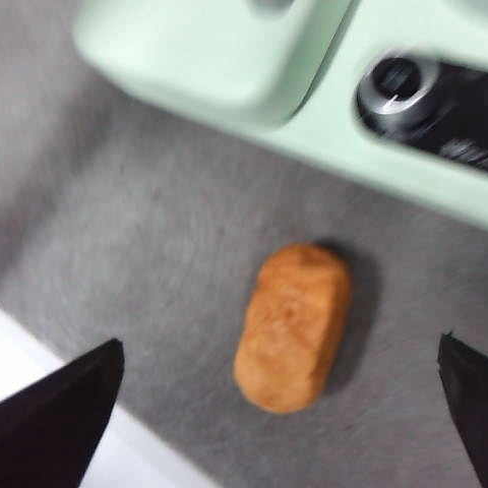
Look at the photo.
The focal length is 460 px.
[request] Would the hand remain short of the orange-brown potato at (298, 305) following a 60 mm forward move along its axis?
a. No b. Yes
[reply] b.
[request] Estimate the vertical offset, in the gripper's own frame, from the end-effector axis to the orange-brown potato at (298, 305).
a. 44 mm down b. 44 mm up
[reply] a.
